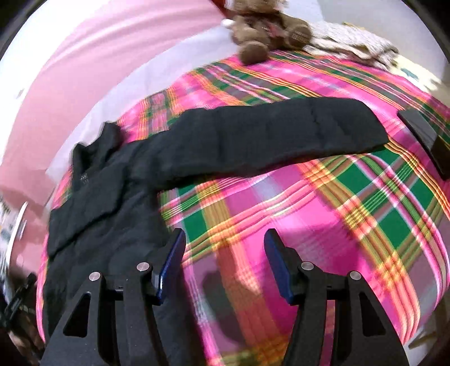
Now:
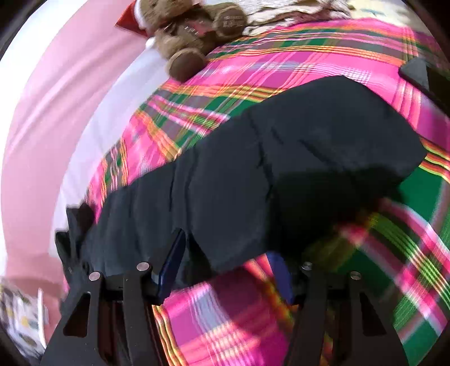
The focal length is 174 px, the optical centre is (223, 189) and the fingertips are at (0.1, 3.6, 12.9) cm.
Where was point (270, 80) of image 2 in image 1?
[320, 90]
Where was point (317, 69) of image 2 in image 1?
[350, 95]
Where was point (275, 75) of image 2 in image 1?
[324, 88]
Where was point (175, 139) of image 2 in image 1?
[242, 99]
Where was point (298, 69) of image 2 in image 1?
[340, 91]
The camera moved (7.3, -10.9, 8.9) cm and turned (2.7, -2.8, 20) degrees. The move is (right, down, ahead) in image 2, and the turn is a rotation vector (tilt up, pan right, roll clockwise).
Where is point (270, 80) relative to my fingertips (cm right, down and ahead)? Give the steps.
Match in image 1: (320, 90)
Lens distortion: too large to triangulate
Depth by eye ≈ 19.4 cm
Right of the camera ≈ 6.3 cm
Down from the camera ≈ -14.6 cm
Offset = (right, down, depth) − fingertips = (6.3, -14.6, 19.4) − (0.1, 3.6, 12.9) = (6.2, -18.2, 6.5) cm
Between the fingers? no
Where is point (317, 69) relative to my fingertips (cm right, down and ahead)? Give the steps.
Match in image 1: (350, 95)
Lens distortion: too large to triangulate
Depth by eye ≈ 14.5 cm
Right of the camera ≈ 11.1 cm
Down from the camera ≈ -14.0 cm
Offset = (right, down, depth) − fingertips = (11.1, -14.0, 14.5) − (0.1, 3.6, 12.9) = (11.0, -17.6, 1.6) cm
Between the fingers? no
